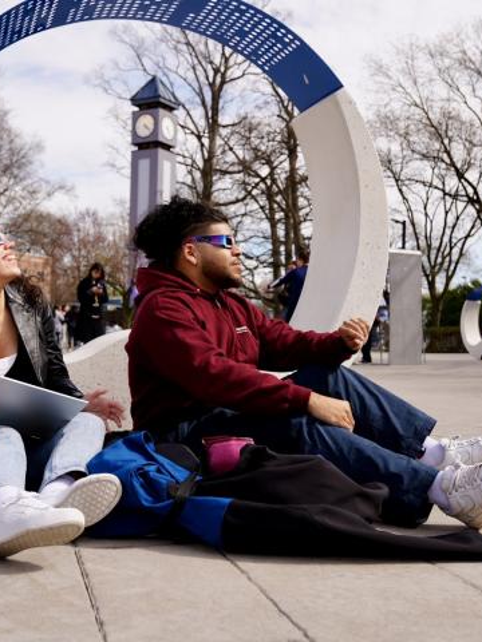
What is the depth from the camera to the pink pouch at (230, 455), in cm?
287.9
